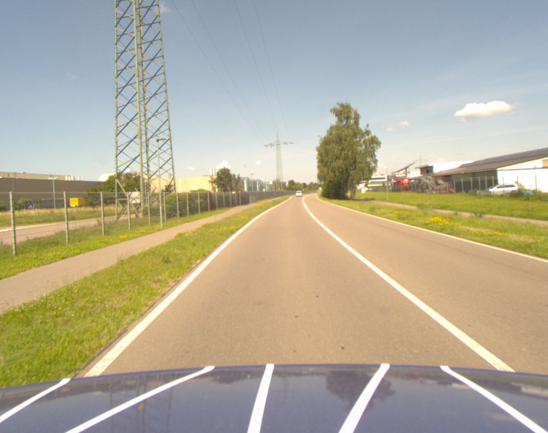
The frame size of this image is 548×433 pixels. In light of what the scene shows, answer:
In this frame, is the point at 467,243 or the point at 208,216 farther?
the point at 208,216

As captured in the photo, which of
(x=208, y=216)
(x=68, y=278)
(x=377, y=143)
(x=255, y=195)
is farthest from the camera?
(x=255, y=195)

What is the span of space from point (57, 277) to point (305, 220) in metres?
13.2

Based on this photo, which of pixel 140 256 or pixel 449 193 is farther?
pixel 449 193

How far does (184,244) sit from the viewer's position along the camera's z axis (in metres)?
11.7

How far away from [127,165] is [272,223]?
18.1 meters

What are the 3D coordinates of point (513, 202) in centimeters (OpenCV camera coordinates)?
(2129, -132, 3055)

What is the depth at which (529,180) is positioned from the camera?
44568mm

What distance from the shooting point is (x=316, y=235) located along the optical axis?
12.8 m

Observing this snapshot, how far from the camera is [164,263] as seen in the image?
26.2 feet

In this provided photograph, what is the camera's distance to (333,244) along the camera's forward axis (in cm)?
1067

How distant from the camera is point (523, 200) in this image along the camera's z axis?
100 feet

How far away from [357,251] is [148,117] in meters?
30.1

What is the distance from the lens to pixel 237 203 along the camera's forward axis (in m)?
42.7

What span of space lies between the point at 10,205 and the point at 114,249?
340 cm

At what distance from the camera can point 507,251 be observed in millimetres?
8605

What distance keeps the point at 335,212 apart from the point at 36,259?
19.0m

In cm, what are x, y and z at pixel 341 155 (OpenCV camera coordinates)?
(1021, -925, 5106)

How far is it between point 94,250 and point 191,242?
3232 millimetres

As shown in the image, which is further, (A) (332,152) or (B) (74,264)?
(A) (332,152)

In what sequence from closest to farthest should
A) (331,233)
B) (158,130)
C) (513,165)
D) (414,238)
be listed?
(414,238) → (331,233) → (158,130) → (513,165)

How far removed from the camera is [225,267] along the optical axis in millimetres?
7879

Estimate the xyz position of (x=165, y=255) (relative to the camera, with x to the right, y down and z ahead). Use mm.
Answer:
(-3058, 1073, 9656)
